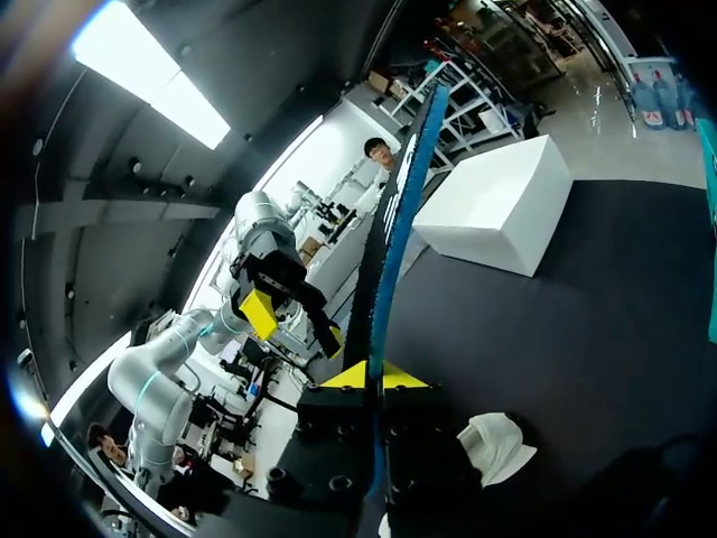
Which of the surface at (473, 120) and the surface at (406, 400) is at the greater distance from the camera?
a. the surface at (473, 120) b. the surface at (406, 400)
=> a
Which of the surface at (178, 279) and the surface at (484, 421) is at the greater distance from the camera?
a. the surface at (178, 279) b. the surface at (484, 421)
=> a
Which of the surface at (378, 345) and the surface at (361, 98) is at the greater distance from the camera?
a. the surface at (361, 98) b. the surface at (378, 345)
=> a
